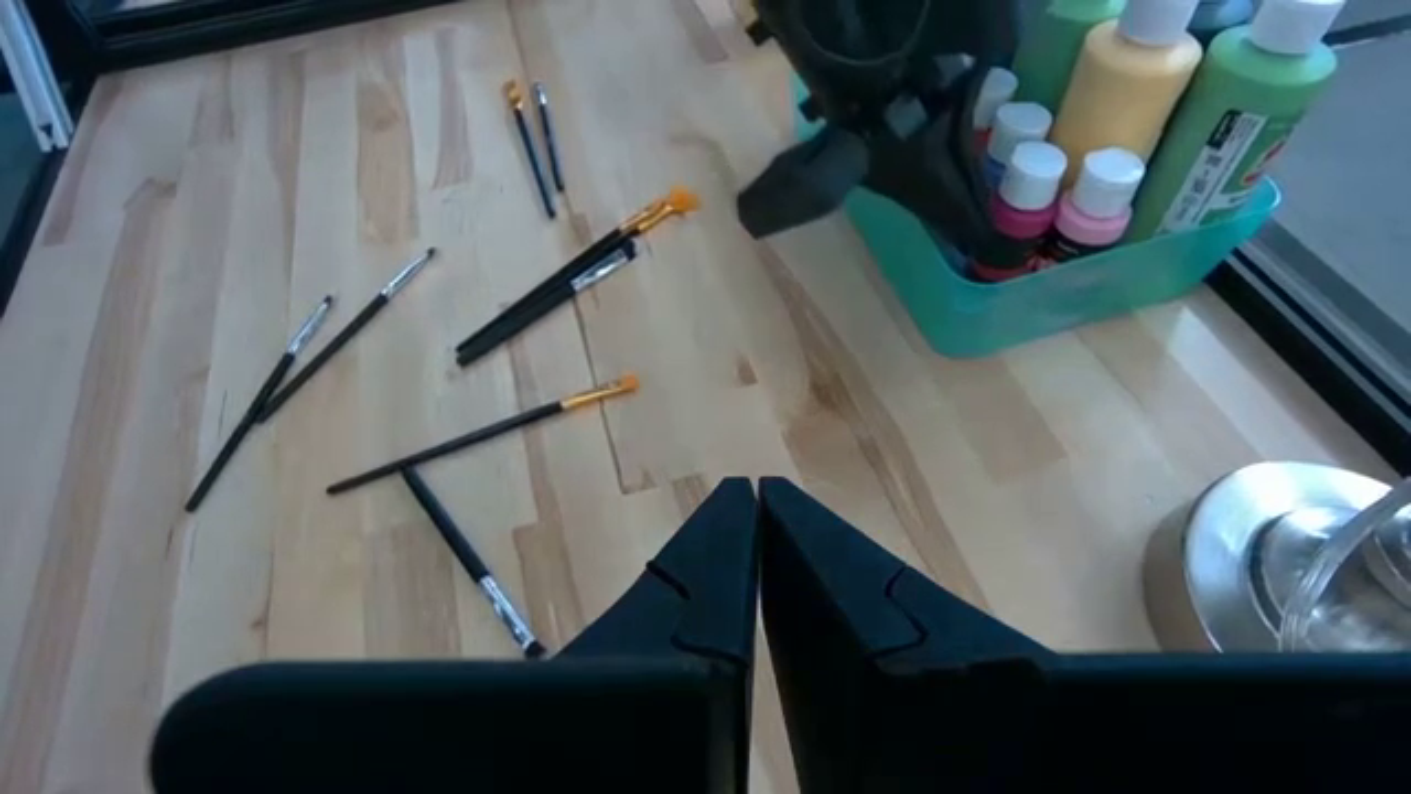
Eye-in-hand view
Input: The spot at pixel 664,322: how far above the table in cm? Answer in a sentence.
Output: It's 0.0 centimetres up.
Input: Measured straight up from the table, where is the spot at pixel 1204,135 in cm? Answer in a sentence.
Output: Its height is 10.6 centimetres.
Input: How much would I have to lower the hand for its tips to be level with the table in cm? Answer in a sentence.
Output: I'd estimate 21.8 centimetres.
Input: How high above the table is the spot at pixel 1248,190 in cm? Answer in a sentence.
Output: Its height is 7.9 centimetres.
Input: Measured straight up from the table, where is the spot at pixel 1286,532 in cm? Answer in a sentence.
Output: Its height is 3.9 centimetres.
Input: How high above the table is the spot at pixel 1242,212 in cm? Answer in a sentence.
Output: It's 6.5 centimetres up.
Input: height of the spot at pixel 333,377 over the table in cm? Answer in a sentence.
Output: It's 0.0 centimetres up.
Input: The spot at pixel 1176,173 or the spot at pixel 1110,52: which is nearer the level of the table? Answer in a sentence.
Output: The spot at pixel 1176,173 is lower.
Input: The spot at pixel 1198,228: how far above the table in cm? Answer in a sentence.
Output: It's 6.6 centimetres up.
